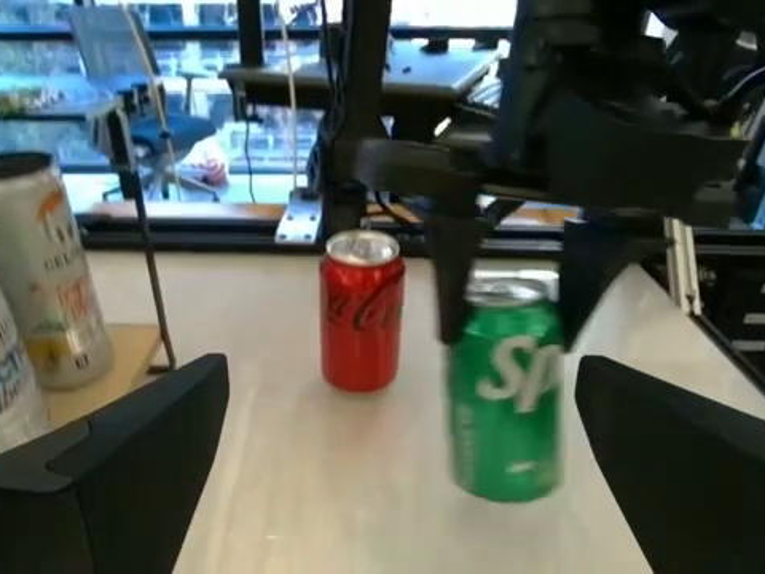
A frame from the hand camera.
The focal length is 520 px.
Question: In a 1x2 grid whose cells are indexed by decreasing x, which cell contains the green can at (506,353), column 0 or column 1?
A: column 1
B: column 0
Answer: B

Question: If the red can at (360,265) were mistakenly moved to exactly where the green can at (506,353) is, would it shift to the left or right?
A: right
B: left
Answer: A

